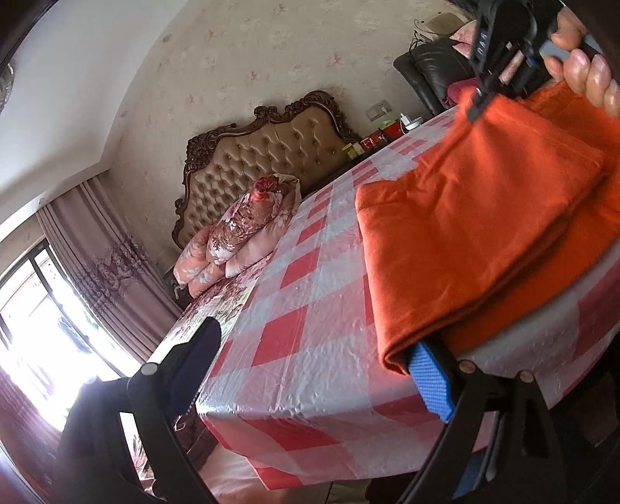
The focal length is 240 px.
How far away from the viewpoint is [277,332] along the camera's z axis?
20.5 centimetres

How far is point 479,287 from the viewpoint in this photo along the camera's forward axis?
9.3 cm

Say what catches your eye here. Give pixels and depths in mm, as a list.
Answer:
- table (310, 295): 223 mm
- tufted headboard (271, 151): 1605 mm
- orange pants (484, 233): 113 mm

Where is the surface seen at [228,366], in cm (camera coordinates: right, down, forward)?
(-7.8, 10.8, 20.8)

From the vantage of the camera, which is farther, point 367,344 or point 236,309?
point 236,309

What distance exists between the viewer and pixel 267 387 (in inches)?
5.88

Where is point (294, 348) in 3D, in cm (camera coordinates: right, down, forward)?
(-1.0, 6.9, 16.9)

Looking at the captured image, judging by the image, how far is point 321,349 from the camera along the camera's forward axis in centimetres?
15.0

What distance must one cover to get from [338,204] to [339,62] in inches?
57.90

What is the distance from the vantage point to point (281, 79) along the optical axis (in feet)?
4.464

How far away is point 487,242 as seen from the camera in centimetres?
10.8

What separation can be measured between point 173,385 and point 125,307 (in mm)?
2582

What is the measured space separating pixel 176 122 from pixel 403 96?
184.3 cm

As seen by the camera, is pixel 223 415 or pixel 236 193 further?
pixel 236 193

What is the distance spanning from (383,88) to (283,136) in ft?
2.555

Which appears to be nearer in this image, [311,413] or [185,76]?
[311,413]

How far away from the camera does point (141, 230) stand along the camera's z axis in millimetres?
2349

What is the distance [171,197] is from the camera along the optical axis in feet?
6.747
